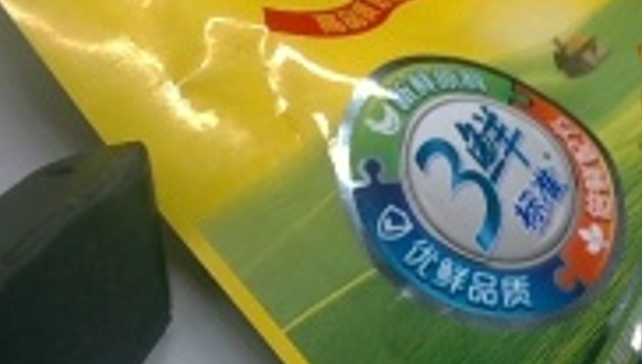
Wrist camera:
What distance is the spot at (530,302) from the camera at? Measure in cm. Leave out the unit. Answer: 9.8
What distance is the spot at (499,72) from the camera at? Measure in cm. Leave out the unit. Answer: 11.8
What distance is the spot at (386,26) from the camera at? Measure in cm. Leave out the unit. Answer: 11.7
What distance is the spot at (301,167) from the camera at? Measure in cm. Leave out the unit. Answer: 10.0
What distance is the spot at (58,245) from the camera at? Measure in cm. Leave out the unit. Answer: 6.9
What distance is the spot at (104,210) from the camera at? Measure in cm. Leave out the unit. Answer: 7.6
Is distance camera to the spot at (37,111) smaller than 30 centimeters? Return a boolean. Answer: true
